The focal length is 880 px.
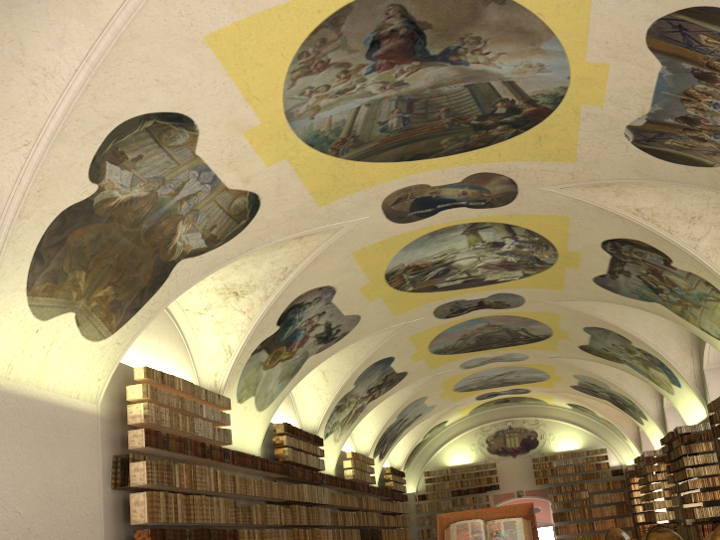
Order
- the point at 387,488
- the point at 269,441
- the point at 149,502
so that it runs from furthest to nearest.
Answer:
the point at 387,488
the point at 269,441
the point at 149,502

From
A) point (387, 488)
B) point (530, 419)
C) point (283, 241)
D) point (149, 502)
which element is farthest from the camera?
point (530, 419)

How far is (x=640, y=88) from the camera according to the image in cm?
1140

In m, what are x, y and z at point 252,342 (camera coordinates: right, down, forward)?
(-2.16, 1.46, 17.75)

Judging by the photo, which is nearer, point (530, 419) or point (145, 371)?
point (145, 371)

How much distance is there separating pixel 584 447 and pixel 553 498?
294cm

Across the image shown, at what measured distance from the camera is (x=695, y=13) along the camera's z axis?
31.3ft

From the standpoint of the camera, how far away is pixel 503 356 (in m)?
30.1

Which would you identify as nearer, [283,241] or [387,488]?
[283,241]

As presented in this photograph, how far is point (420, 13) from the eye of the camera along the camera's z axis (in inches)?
405

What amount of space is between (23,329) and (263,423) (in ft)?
32.7

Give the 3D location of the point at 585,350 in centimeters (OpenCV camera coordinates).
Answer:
(713, 255, 2759)

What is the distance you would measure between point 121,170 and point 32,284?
179 centimetres

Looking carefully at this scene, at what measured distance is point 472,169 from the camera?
48.1ft

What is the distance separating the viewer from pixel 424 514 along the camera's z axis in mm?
40900

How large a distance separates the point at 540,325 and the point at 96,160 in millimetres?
17356

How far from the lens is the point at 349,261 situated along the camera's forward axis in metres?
17.5

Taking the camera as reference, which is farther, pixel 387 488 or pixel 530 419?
pixel 530 419

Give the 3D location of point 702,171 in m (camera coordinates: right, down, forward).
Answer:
(5.04, -1.45, 12.90)

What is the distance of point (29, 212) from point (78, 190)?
0.66m

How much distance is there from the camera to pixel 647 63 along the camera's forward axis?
10.8 meters

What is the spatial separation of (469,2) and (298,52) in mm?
2079

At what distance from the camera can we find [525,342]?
2796 centimetres
